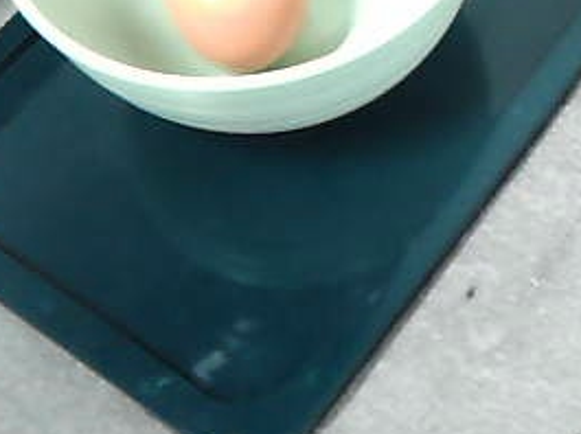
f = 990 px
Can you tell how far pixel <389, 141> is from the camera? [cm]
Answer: About 29.2 cm
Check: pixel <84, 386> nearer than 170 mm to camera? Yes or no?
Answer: No
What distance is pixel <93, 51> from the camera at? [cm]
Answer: About 27.2 cm
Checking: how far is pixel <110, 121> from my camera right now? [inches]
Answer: About 12.3 in
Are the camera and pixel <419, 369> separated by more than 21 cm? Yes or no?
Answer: Yes
